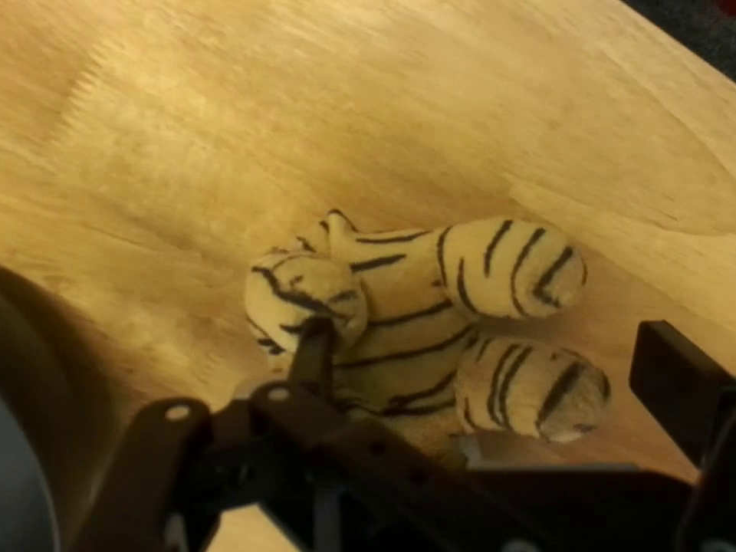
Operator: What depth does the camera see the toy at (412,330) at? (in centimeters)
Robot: about 17.1 centimeters
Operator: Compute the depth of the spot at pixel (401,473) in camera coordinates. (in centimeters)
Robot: about 8.5 centimeters
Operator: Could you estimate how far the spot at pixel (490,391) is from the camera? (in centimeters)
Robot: about 16.6 centimeters
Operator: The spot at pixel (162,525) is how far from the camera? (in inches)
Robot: about 3.2 inches
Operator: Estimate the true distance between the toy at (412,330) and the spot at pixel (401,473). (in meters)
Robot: about 0.088 meters
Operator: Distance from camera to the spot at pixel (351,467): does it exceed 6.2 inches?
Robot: no
